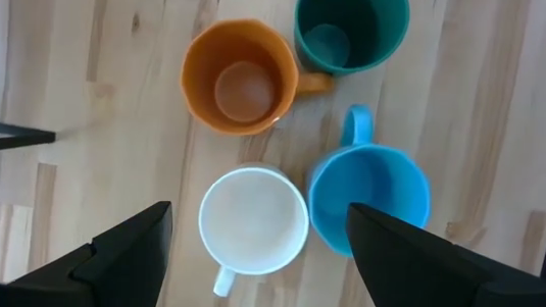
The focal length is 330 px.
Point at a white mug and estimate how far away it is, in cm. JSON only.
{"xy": [253, 217], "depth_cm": 31.5}
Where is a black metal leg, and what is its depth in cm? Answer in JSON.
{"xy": [27, 136], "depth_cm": 31.7}
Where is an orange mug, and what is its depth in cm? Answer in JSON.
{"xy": [242, 80], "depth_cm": 33.4}
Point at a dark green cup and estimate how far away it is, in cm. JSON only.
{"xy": [353, 2], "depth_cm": 27.6}
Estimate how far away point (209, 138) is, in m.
0.348
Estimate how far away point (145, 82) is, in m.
0.349
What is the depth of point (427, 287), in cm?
6.9
